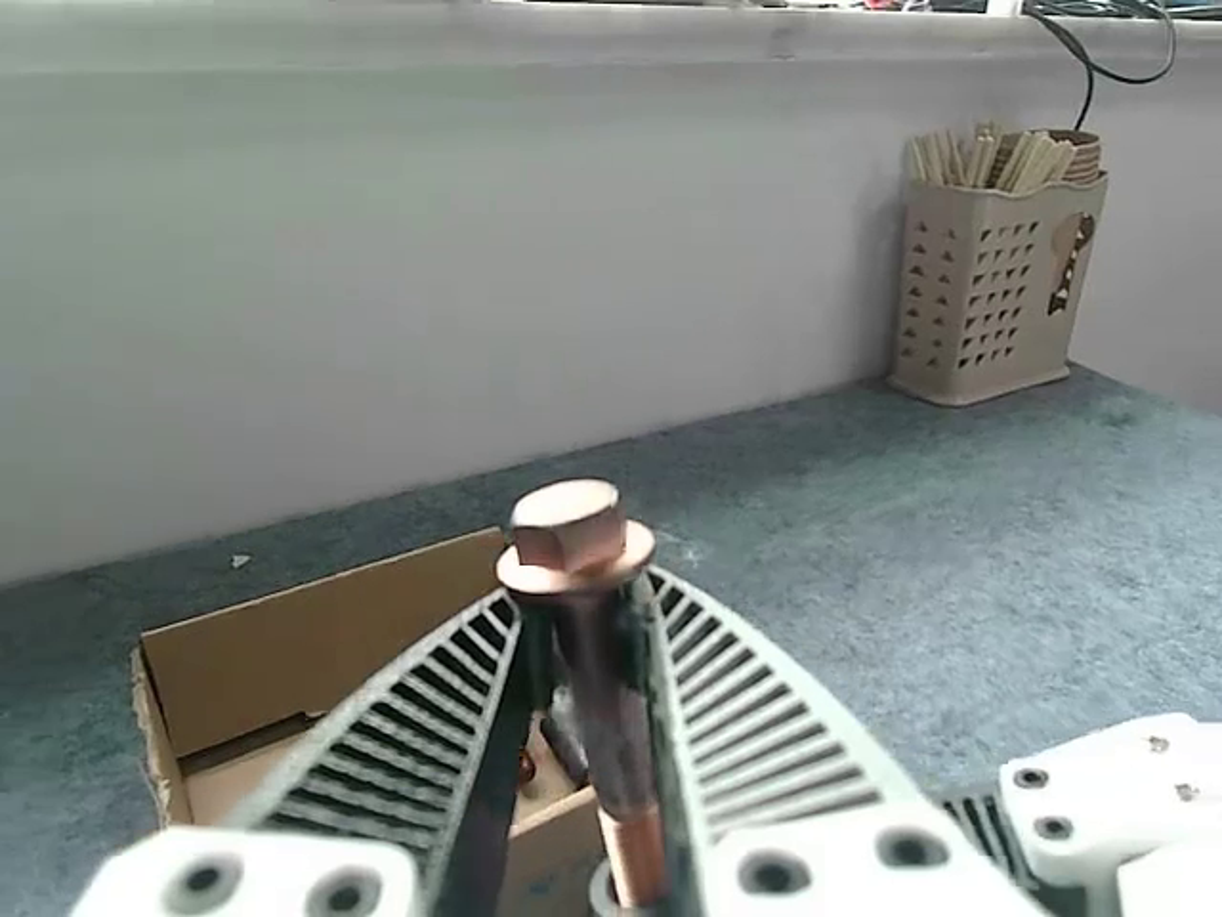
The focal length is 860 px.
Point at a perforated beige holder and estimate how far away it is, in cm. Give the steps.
Pixel: (993, 268)
Endpoints: (987, 398), (1007, 194)
Size in the image = √((1007 − 987)² + (398 − 194)²) = 205 px
Actual size ≈ 14.0 cm
Distance = focal length × actual size / size in the image = 860 × 14.0 / 205 = 58.7 cm
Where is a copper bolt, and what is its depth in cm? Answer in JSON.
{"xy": [594, 669], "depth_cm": 11.3}
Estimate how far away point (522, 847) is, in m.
0.241
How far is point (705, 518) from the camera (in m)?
0.466
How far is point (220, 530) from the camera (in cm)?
48.1
